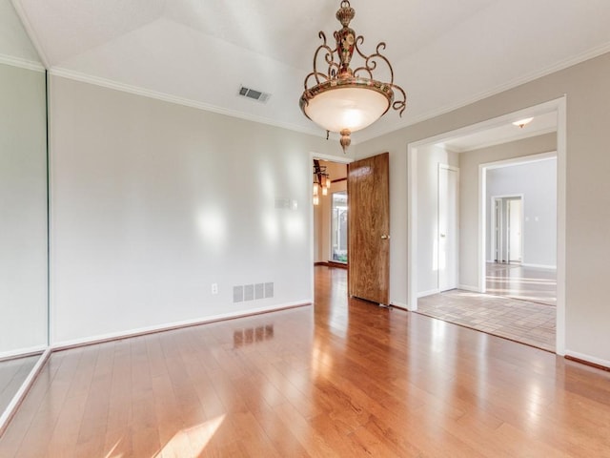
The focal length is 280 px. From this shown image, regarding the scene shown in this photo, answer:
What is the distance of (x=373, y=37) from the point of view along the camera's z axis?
8.70 ft

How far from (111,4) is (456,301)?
5.41 m

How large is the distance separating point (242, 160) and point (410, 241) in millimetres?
2578

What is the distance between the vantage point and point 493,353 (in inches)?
103

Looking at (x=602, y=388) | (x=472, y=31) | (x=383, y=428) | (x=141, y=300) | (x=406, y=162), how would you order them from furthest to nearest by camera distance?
(x=406, y=162), (x=141, y=300), (x=472, y=31), (x=602, y=388), (x=383, y=428)

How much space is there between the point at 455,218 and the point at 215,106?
181 inches

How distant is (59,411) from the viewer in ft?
5.93

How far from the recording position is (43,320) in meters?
2.51

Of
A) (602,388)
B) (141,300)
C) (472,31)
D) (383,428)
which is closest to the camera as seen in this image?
(383,428)

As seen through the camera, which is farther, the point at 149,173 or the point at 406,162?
the point at 406,162

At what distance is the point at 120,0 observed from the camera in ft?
7.23

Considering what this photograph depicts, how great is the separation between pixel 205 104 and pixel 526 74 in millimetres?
3448

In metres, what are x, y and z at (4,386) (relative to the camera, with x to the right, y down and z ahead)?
(-1.93, 1.01, 1.80)

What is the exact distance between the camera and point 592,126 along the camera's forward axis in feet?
7.89

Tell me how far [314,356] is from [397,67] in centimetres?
318

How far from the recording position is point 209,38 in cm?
274

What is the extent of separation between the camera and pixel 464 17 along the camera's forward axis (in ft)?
7.99

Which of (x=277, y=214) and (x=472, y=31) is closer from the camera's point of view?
(x=472, y=31)

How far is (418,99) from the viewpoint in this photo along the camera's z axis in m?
3.50

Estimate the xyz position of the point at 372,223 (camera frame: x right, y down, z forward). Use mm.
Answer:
(1065, -83, 4438)

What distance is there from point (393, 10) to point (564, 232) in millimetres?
2486

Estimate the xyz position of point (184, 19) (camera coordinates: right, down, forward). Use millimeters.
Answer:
(-1076, -1868, 2500)

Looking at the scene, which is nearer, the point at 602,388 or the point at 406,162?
the point at 602,388
